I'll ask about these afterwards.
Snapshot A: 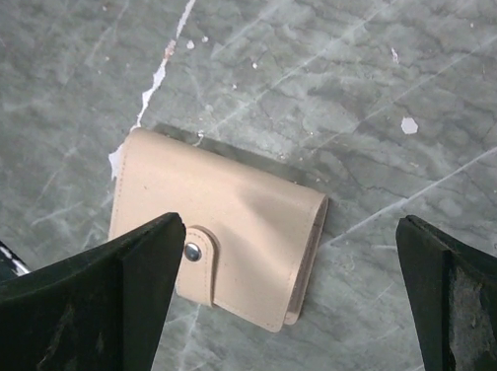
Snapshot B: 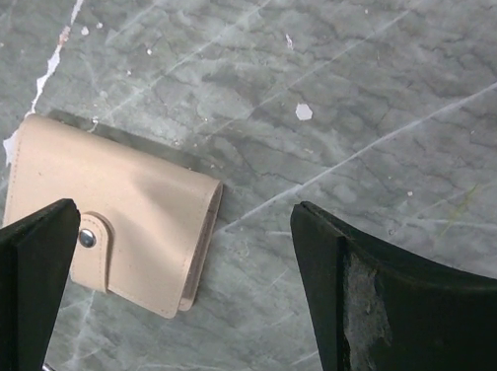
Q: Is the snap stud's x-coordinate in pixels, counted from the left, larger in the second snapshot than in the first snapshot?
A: no
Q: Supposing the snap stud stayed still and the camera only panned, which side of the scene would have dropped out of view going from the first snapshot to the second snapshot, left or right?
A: left
